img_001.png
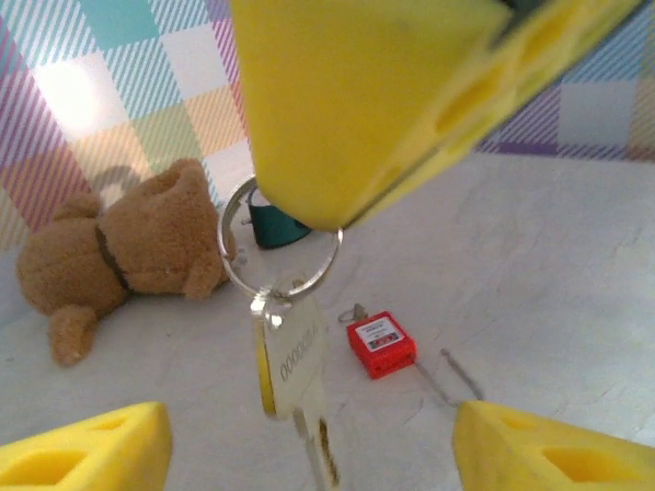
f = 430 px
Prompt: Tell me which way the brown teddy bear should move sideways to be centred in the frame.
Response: right

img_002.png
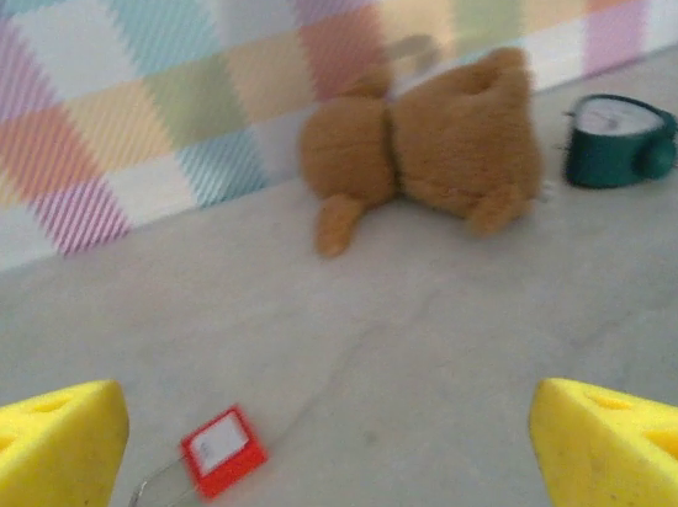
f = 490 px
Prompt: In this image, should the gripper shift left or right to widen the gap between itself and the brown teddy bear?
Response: left

